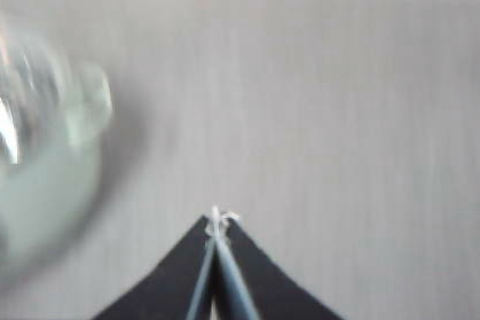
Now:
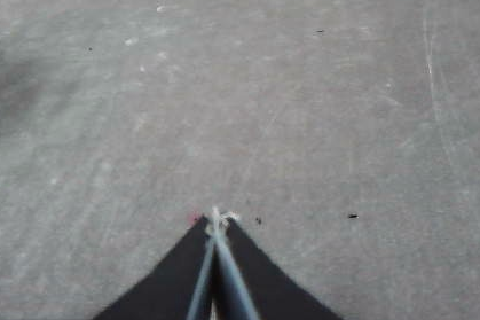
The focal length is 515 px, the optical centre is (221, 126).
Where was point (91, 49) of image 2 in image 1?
[183, 95]
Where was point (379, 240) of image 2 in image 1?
[369, 298]
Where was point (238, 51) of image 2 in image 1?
[293, 115]
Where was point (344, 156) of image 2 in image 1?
[357, 230]
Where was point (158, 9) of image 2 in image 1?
[232, 55]
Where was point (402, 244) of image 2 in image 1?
[382, 303]
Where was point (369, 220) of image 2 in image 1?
[365, 283]
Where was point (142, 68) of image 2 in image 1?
[222, 122]
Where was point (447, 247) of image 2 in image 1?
[407, 309]
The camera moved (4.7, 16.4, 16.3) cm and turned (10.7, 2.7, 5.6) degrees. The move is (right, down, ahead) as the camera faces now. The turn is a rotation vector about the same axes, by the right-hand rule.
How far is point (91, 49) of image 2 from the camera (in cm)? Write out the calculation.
In image 1: (183, 95)
Lens distortion: small
Corrected for the turn = (183, 95) rotated by (-10.7, -2.7, -5.6) degrees = (160, 197)
Parallax in y = 197 - 49 = 148 px
Pixels from centre = 197 - 126 = 71 px
Depth = (focal length * move down - pixels from centre * move ahead) / parallax = (515 * 16.4 - 71 * 16.3) / 148 = (8446 - 1157.3) / 148 = 7288.7 / 148 = 49.2 cm
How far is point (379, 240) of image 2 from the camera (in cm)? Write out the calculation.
In image 1: (369, 298)
Lens distortion: small
Corrected for the turn = (369, 298) rotated by (-10.7, -2.7, -5.6) degrees = (376, 394)
Parallax in y = 394 - 240 = 154 px
Pixels from centre = 394 - 126 = 268 px
Depth = (focal length * move down - pixels from centre * move ahead) / parallax = (515 * 16.4 - 268 * 16.3) / 154 = (8446 - 4368.4) / 154 = 4077.6 / 154 = 26.5 cm
